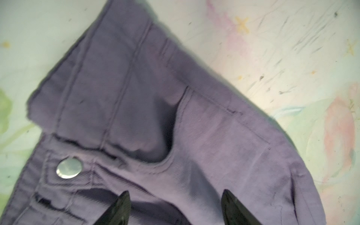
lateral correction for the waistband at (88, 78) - 0.075 m left.
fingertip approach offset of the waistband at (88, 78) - 0.052 m.
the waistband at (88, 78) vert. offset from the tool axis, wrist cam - 0.070 m up.
